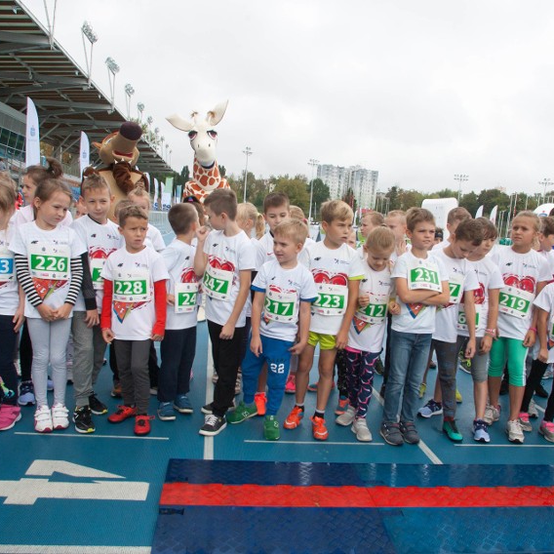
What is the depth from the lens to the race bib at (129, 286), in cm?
306.8
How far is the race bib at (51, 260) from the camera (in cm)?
295.9
